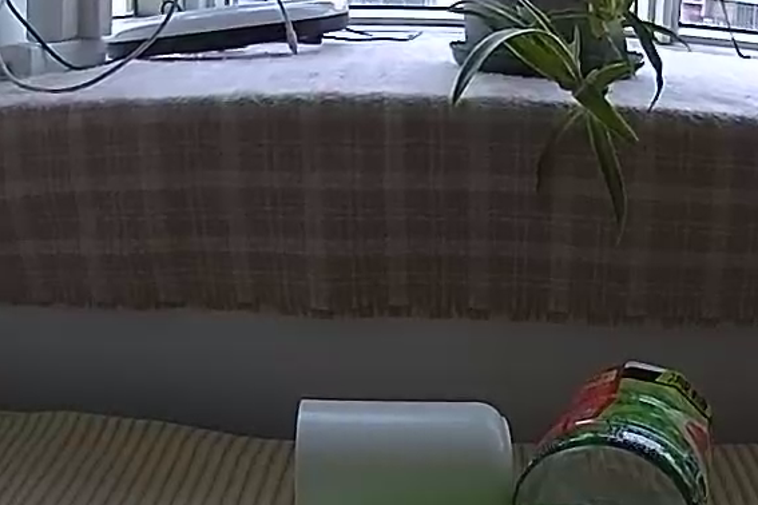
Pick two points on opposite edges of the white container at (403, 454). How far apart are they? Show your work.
Physical size ≈ 9.4 cm
Edges: (294, 464), (514, 464)
Apparent size = 514 - 294 = 220 px
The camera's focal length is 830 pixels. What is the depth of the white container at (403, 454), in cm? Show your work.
Distance = focal length × physical size / apparent size = 830 × 9.4 / 220 = 35.5 cm
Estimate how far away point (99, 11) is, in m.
0.622
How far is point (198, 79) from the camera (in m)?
0.500
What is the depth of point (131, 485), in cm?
41.4
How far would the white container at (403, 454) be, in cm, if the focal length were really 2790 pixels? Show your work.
Distance = focal length × physical size / apparent size = 2790 × 9.4 / 220 = 119.2 cm
